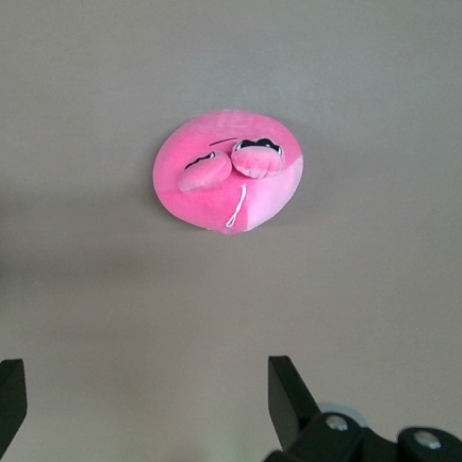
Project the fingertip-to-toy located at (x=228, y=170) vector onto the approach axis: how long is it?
27.6 centimeters

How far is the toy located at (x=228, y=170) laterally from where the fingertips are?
6.9 centimeters to the right

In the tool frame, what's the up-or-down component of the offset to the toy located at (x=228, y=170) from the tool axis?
7.4 centimeters up

